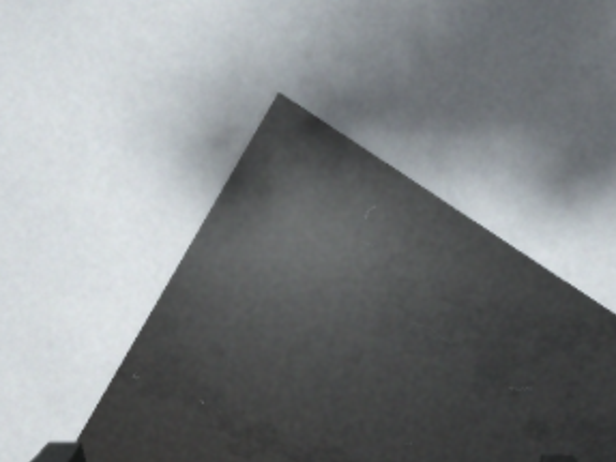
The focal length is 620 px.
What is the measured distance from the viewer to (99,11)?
0.203m

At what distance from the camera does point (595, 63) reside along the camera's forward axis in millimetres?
191

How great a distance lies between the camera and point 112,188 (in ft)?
0.736

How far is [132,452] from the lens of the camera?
0.268 m

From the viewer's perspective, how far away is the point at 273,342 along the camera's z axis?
0.241 metres

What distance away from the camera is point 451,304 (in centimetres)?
22.7

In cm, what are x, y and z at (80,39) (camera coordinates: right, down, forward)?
(-6.9, -5.8, 20.7)

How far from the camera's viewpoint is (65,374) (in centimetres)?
25.7

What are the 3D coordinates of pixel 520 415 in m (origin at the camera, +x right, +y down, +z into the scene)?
(0.087, 0.076, 0.243)

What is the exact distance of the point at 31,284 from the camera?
0.242m

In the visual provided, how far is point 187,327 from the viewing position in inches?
9.51
